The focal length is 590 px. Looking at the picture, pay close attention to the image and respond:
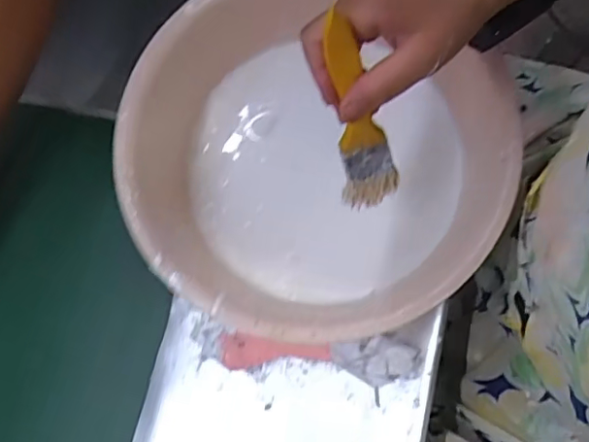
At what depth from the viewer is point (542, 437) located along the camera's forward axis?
1.651 feet

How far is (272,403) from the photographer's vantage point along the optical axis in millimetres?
547

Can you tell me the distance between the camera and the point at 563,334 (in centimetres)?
35.6

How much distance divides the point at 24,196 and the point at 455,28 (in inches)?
18.80

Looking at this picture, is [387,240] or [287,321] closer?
[287,321]

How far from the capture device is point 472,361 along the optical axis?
593 millimetres

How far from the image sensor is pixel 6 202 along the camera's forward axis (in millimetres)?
637

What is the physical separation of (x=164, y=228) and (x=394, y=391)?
0.801 ft

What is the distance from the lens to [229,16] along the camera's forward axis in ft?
1.681

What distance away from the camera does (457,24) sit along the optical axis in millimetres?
339

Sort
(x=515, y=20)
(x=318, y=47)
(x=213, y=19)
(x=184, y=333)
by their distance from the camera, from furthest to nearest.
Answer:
1. (x=184, y=333)
2. (x=213, y=19)
3. (x=515, y=20)
4. (x=318, y=47)

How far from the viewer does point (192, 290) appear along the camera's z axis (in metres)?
0.456

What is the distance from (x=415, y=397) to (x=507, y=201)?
0.199 metres

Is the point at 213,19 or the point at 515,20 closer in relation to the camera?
the point at 515,20

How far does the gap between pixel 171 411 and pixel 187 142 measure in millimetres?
250

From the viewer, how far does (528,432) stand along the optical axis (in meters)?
0.513

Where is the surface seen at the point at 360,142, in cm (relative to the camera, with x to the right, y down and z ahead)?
(4.6, -5.4, 40.5)

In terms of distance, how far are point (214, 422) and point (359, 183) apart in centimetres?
26.7

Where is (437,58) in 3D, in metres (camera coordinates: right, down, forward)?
(0.086, -0.097, 0.345)

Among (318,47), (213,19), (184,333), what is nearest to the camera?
(318,47)

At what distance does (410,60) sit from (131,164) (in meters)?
0.248

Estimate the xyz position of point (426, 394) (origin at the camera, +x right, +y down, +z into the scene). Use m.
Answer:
(0.119, 0.155, 0.526)
